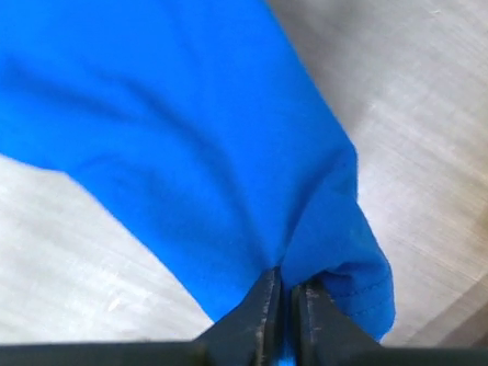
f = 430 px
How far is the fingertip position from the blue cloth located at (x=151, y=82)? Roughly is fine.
11 cm

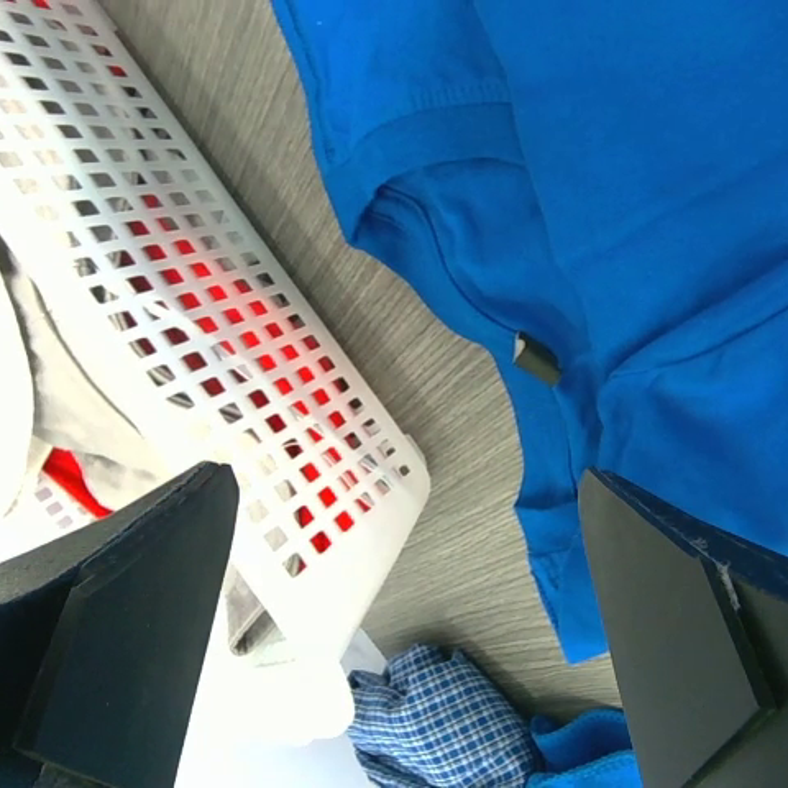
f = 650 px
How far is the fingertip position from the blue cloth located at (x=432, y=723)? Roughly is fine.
20 cm

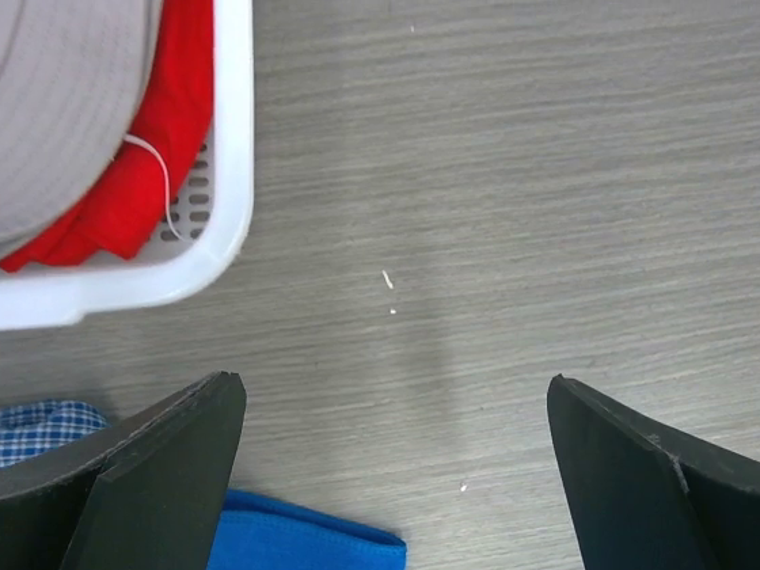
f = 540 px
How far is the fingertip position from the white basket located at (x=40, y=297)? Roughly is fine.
13 cm

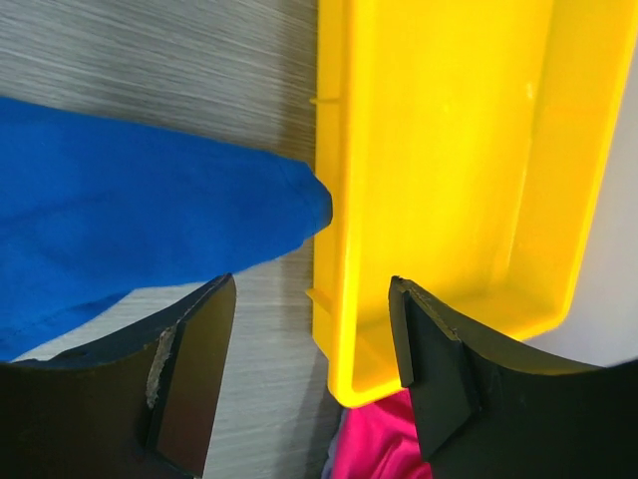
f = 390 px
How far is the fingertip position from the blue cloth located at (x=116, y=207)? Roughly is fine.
11 cm

